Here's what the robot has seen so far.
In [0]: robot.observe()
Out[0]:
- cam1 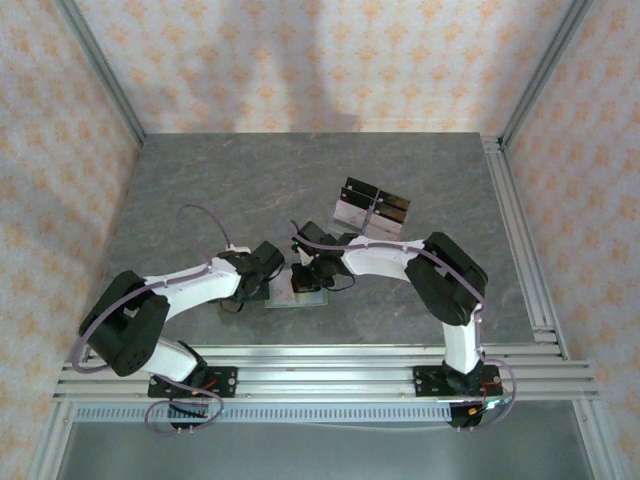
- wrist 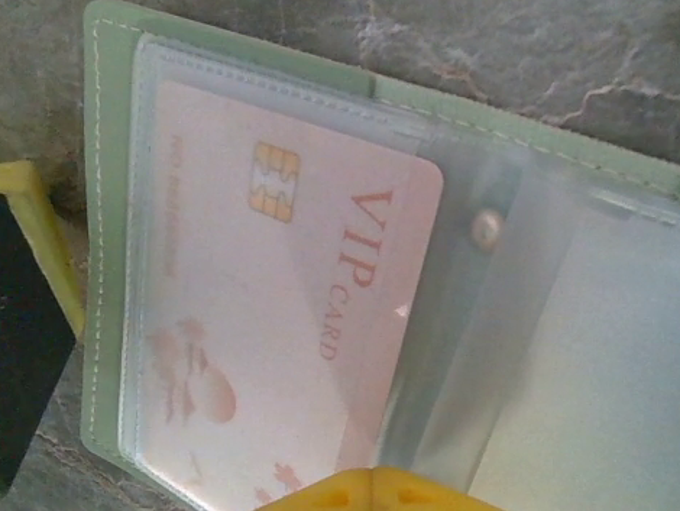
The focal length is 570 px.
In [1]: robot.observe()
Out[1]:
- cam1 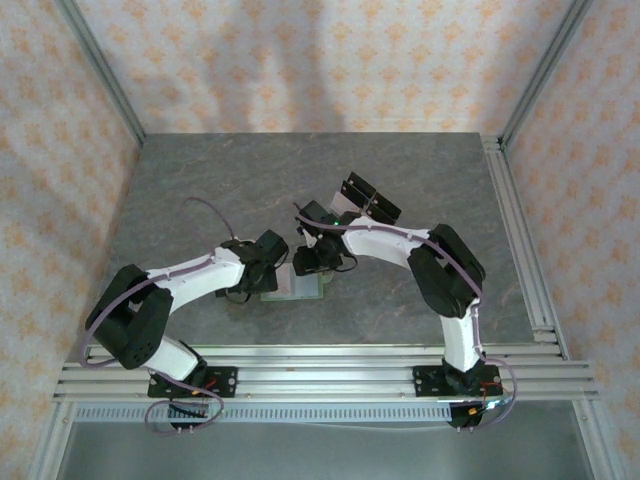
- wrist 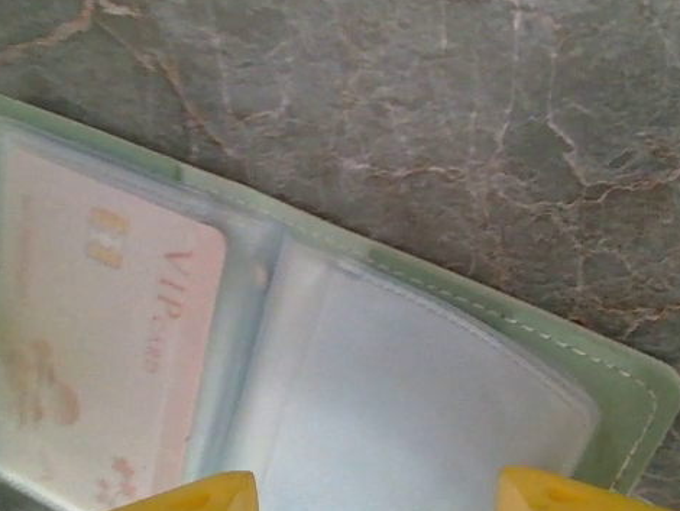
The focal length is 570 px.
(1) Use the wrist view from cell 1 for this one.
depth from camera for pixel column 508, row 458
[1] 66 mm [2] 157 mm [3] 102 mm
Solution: 3
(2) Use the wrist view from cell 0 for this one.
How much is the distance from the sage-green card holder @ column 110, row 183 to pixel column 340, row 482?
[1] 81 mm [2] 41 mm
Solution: 1
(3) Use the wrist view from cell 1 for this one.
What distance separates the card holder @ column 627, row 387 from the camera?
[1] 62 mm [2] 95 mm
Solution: 2
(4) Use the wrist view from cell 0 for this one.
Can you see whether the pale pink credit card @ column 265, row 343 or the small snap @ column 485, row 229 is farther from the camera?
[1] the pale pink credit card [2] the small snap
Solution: 1
